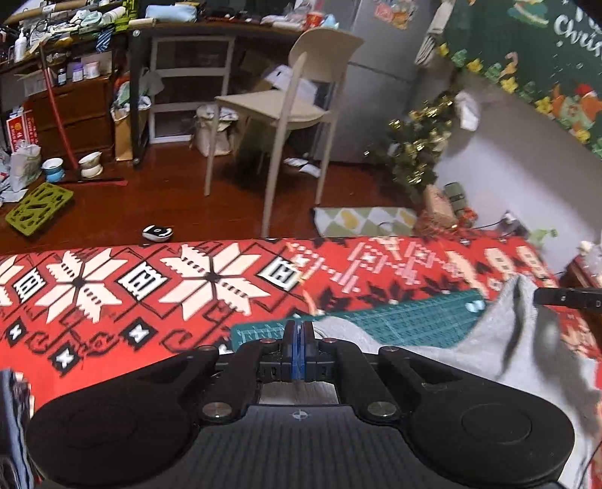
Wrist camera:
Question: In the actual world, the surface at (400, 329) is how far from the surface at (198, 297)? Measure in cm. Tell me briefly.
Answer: Estimated: 18.2 cm.

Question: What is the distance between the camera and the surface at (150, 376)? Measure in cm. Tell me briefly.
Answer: The surface at (150, 376) sits about 7.2 cm away.

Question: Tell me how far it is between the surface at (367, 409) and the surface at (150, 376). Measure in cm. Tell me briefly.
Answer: I get 6.3 cm.

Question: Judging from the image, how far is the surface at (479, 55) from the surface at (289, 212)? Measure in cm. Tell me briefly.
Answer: About 115.0 cm apart.

